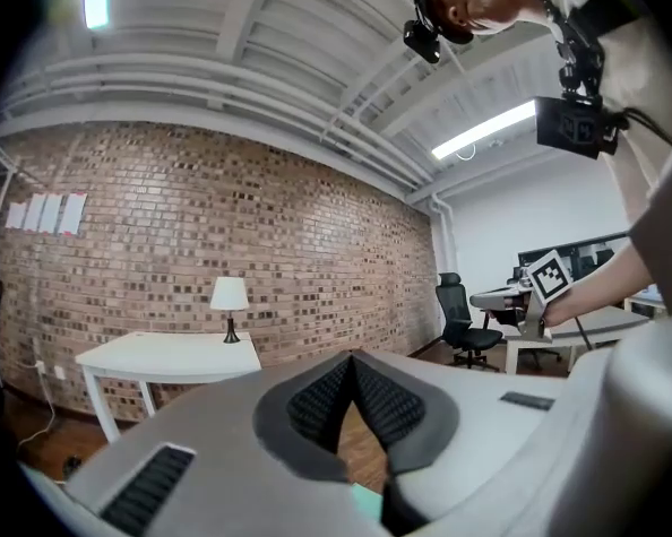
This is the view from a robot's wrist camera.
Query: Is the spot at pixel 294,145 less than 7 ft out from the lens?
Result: Yes.
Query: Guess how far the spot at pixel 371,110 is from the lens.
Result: 4.6 ft or so.
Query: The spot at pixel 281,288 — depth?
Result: It's 4.1 ft away.
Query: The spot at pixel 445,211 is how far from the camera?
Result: Looks like 7.8 ft.
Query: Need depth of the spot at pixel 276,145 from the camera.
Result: Roughly 4.3 ft from the viewpoint.
